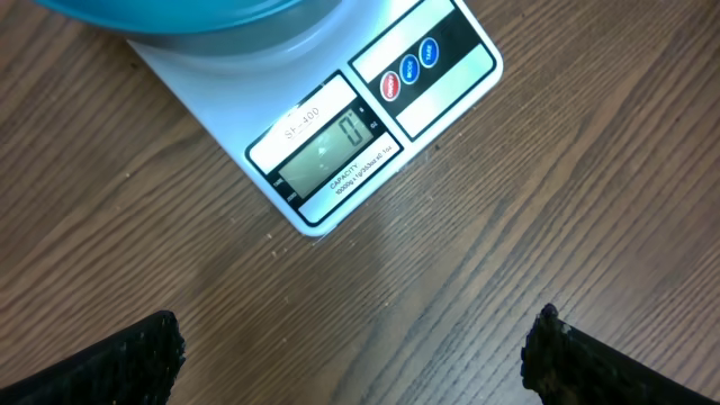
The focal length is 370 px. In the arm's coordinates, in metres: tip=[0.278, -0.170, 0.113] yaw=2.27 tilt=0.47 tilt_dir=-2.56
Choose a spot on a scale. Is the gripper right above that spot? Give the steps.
Scale: at (323, 108)
Going straight down, the gripper lands at: (347, 263)
Gap right in the picture ≈ -0.013 m
Gap up in the picture ≈ 0.085 m
Picture right, in the arm's axes = (cos(yaw), sin(yaw)) = (cos(2.27), sin(2.27)) = (-0.644, 0.765)
Picture up, in the arm's axes = (-sin(yaw), cos(yaw)) = (-0.765, -0.644)
Move = gap right · picture right + gap up · picture up = -0.013 · (-0.644, 0.765) + 0.085 · (-0.765, -0.644) = (-0.057, -0.065) m
Goal = tip + move = (0.278, -0.170) + (-0.057, -0.065) = (0.221, -0.235) m
Distance to move = √((-0.057)² + (-0.065)²) = 0.086 m
Lined up (within 0.02 m)? 0.086 ≥ 0.02, so no
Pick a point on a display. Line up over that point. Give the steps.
Display: at (321, 158)
Going straight down, the gripper lands at: (347, 263)
Gap right in the picture ≈ -0.014 m
Gap up in the picture ≈ 0.059 m
Picture right, in the arm's axes = (cos(yaw), sin(yaw)) = (cos(2.27), sin(2.27)) = (-0.644, 0.765)
Picture up, in the arm's axes = (-sin(yaw), cos(yaw)) = (-0.765, -0.644)
Move = gap right · picture right + gap up · picture up = -0.014 · (-0.644, 0.765) + 0.059 · (-0.765, -0.644) = (-0.036, -0.049) m
Goal = tip + move = (0.278, -0.170) + (-0.036, -0.049) = (0.242, -0.219) m
Distance to move = √((-0.036)² + (-0.049)²) = 0.061 m
Lined up to begin with (within 0.02 m)? 0.061 ≥ 0.02, so no
